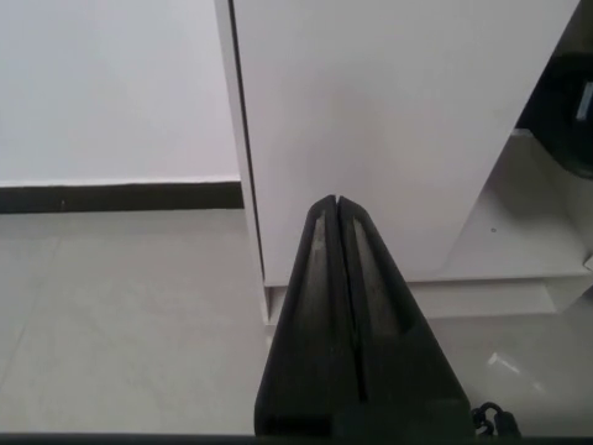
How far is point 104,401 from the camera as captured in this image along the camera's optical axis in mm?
556

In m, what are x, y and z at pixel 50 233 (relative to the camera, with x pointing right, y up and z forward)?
(-0.438, -0.019, 0.709)

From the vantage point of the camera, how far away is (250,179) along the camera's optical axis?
36.5 centimetres

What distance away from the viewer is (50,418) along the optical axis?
54.2 centimetres

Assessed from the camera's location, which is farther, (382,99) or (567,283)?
(567,283)

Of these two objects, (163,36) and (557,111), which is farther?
(163,36)

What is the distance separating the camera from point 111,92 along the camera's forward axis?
57.4 cm

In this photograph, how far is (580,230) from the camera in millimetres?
561

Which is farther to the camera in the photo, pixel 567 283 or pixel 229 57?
pixel 567 283

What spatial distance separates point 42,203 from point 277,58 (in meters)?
0.61

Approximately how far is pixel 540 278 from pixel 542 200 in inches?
6.14

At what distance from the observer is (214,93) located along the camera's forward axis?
0.58 metres

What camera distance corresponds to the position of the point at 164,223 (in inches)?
28.56

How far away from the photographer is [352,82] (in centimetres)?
30.1

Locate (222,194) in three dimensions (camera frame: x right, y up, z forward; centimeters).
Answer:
(-13.2, 4.9, 71.5)

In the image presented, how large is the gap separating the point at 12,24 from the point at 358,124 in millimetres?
473

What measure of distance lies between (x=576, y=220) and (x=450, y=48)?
16.88 inches
